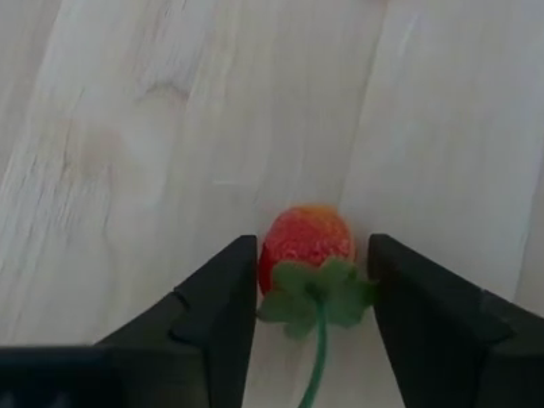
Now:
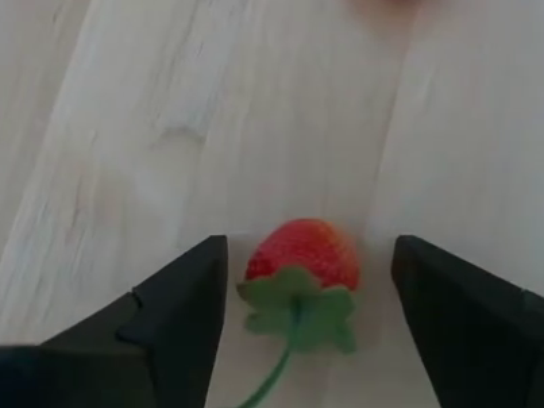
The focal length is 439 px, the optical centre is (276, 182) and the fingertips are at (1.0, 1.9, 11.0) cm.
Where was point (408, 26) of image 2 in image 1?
out of view
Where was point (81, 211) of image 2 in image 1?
[69, 165]
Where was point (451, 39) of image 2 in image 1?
out of view
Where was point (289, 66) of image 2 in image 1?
[272, 20]
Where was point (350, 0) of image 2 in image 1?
out of view
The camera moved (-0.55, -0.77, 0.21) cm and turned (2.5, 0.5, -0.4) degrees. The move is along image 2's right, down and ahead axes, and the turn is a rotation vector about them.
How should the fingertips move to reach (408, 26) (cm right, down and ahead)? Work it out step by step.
In image 1: out of view, so can't triangulate
Depth ~ 11.8 cm
Right of the camera = (x - centre x) * depth / focal length = (408 - 276) * 11.8 / 439 = 3.5 cm
Down from the camera = (y - centre y) * depth / focal length = (26 - 182) * 11.8 / 439 = -4.2 cm
Offset = (right, down, depth) - fingertips = (3.5, -4.2, 11.8) - (1.0, 1.9, 11.0) = (2.5, -6.1, 0.8) cm
Is that point where the fingertips would close? no
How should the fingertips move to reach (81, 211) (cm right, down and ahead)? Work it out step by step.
In image 1: (69, 165)
Lens distortion: small
With the camera's turn undone = (69, 165) rotated by (-2.5, -0.5, 0.4) degrees = (65, 183)
Shift in y = 183 - 211 = -28 px
Pixels from centre = 183 - 182 = 1 px
Depth = (focal length * move down - pixels from centre * move ahead) / shift = (439 * (-0.77) - 1 * 0.21) / (-28) = (-338.03 - 0.21) / (-28) = -338.24 / (-28) = 12.1 cm
Right of the camera = (x - centre x) * depth / focal length = (81 - 276) * 12.1 / 439 = -5.4 cm
Down from the camera = (y - centre y) * depth / focal length = (211 - 182) * 12.1 / 439 = 0.8 cm
Offset = (right, down, depth) - fingertips = (-5.4, 0.8, 12.1) - (1.0, 1.9, 11.0) = (-6.4, -1.1, 1.1) cm
Is that point where the fingertips would close? no
